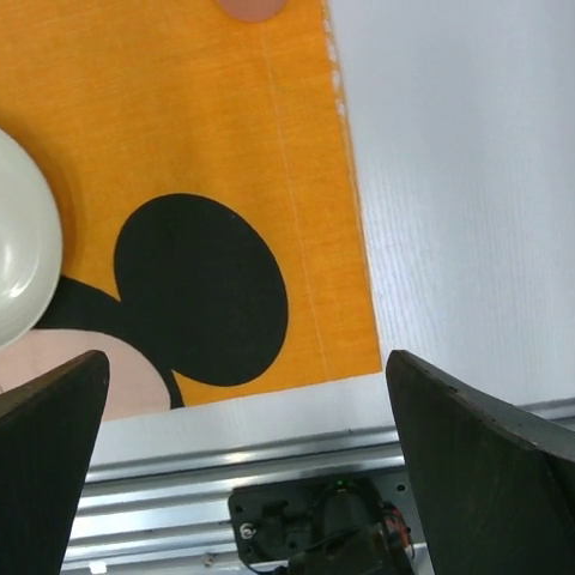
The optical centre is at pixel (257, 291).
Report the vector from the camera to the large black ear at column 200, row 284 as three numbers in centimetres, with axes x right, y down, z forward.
[-4.6, -0.6, 38.4]

